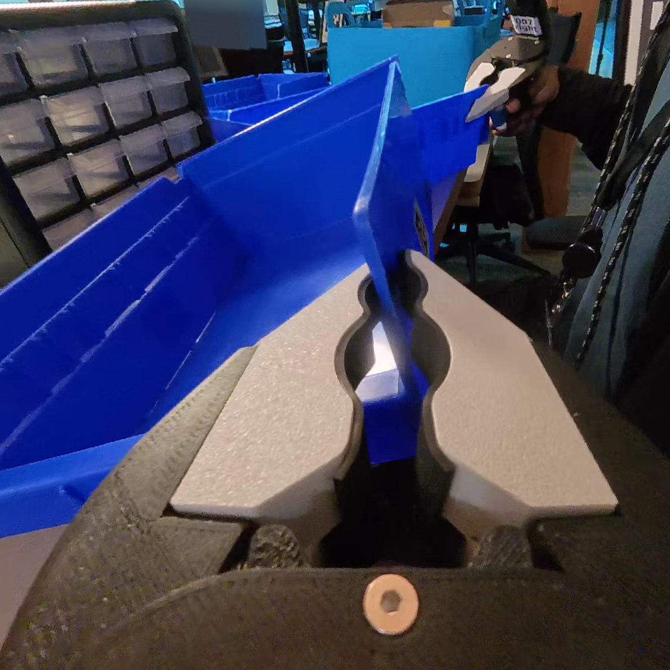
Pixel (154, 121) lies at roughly 19.2 inches from the camera.
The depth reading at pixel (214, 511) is 2.7 inches.
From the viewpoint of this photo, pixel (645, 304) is 9.7 inches away.
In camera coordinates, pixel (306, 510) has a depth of 2.8 inches.
